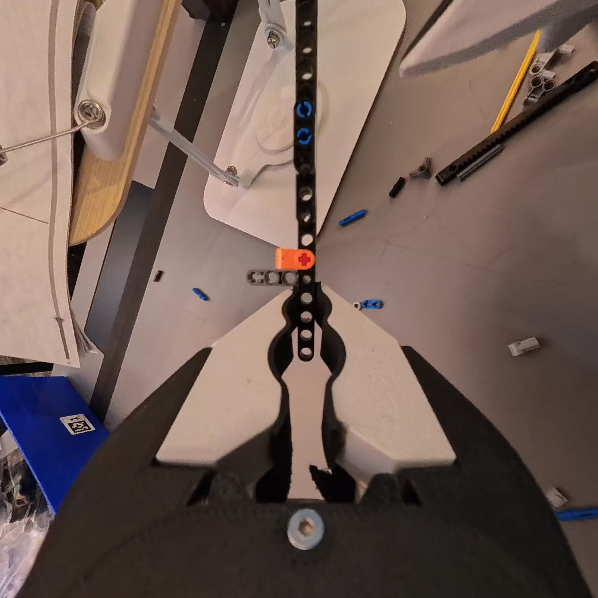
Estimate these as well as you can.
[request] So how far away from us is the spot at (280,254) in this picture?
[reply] 4.7 in, roughly.
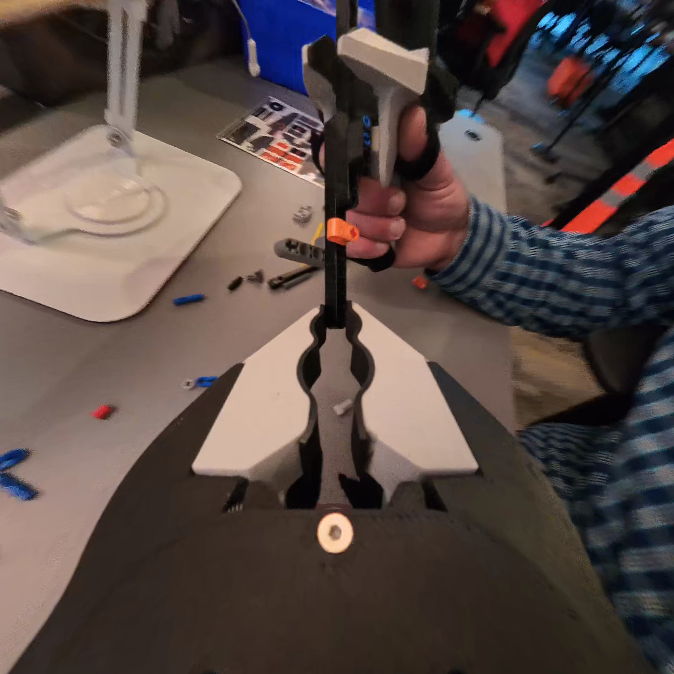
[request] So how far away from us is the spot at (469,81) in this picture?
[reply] 65.0 in, roughly.
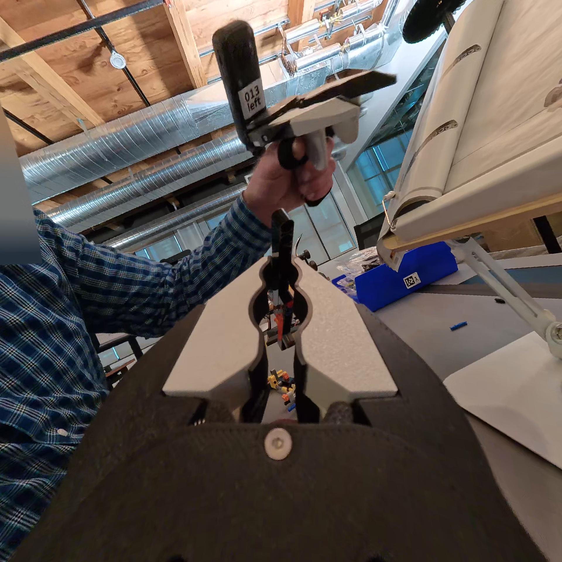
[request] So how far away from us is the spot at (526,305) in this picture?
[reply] 8.7 in, roughly.
